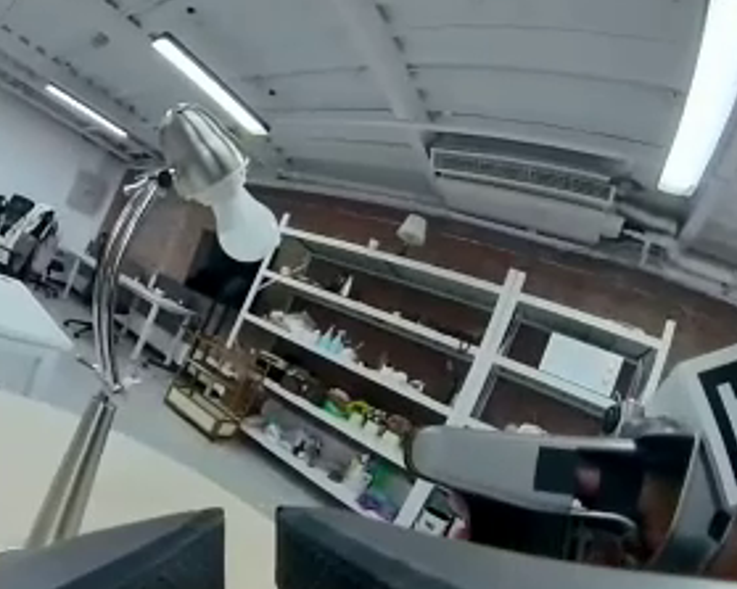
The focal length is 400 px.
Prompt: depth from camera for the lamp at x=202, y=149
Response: 25 centimetres.

